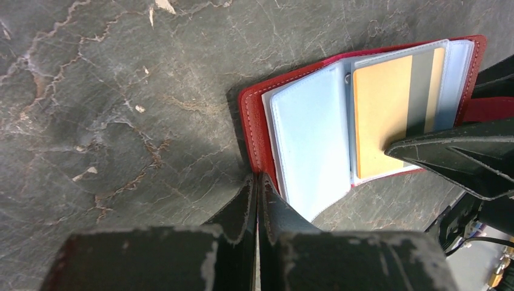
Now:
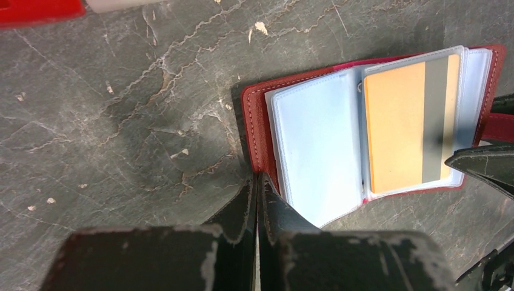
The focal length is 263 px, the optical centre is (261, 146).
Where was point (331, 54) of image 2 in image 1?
[261, 31]
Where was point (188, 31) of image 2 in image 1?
[57, 17]
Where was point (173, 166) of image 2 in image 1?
[79, 189]
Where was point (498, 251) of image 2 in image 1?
[451, 207]
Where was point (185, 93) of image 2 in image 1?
[75, 99]
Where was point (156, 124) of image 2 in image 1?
[41, 143]
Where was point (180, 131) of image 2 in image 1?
[78, 147]
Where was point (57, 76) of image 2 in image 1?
out of view
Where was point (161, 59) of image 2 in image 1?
[25, 58]
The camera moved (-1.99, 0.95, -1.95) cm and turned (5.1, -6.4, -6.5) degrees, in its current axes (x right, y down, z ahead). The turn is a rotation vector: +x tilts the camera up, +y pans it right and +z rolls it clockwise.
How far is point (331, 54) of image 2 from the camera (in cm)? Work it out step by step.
In image 1: (261, 31)
Lens distortion: small
Without the rotation = (261, 31) rotated by (-5.1, 6.4, 6.5) degrees = (301, 59)
Parallax in x = 301 - 331 = -30 px
Pixels from centre = 301 - 261 = 40 px
Depth = (focal length × move right - pixels from centre × move ahead) / parallax = (263 × (-1.99) - 40 × (-1.95)) / (-30) = (-523.37 - (-78)) / (-30) = -445.37 / (-30) = 14.8 cm
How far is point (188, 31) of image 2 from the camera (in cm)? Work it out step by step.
In image 1: (57, 17)
Lens distortion: small
Without the rotation = (57, 17) rotated by (-5.1, 6.4, 6.5) degrees = (120, 35)
Parallax in x = 120 - 188 = -68 px
Pixels from centre = 120 - 261 = -141 px
Depth = (focal length × move right - pixels from centre × move ahead) / parallax = (263 × (-1.99) - (-141) × (-1.95)) / (-68) = (-523.37 - 274.95) / (-68) = -798.32 / (-68) = 11.7 cm
